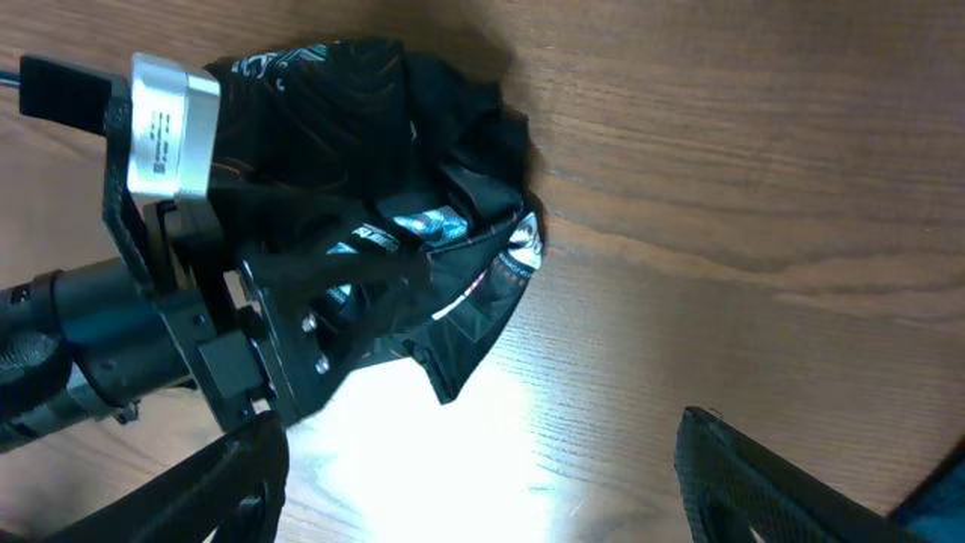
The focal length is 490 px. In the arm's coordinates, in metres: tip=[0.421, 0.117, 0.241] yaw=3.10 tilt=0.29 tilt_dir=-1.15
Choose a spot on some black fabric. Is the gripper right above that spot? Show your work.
Black fabric: at (356, 122)
Where the gripper would land: (525, 262)
Gap right in the picture ≈ -0.099 m
Gap up in the picture ≈ 0.085 m
Picture right, in the arm's axes = (cos(yaw), sin(yaw)) = (cos(3.10), sin(3.10)) = (-0.999, 0.042)
Picture up, in the arm's axes = (-sin(yaw), cos(yaw)) = (-0.042, -0.999)
Move = gap right × picture right + gap up × picture up = -0.099 × (-0.999, 0.042) + 0.085 × (-0.042, -0.999) = (0.095, -0.089) m
New position = tip + move = (0.421, 0.117) + (0.095, -0.089) = (0.516, 0.028) m
Distance to move = √(0.095² + (-0.089)²) = 0.130 m
Lined up (within 0.02 m)? 0.130 ≥ 0.02, so no
